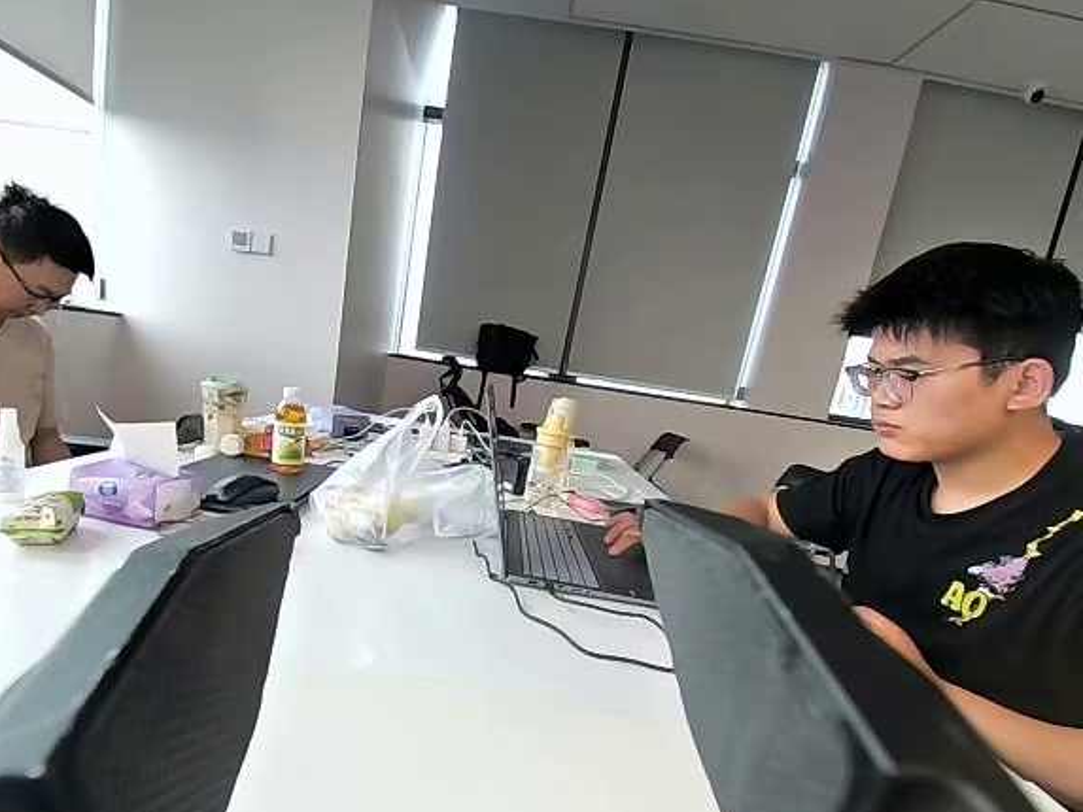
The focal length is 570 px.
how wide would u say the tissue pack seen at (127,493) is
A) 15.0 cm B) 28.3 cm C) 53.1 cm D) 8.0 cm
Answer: D
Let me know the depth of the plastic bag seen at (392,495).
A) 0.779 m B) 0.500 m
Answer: A
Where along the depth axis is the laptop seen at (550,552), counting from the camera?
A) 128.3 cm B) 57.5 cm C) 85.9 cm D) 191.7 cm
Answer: C
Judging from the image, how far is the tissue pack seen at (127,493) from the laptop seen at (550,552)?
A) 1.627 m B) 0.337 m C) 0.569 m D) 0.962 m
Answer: C
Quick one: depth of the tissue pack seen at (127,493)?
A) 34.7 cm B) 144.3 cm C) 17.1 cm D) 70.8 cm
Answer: D
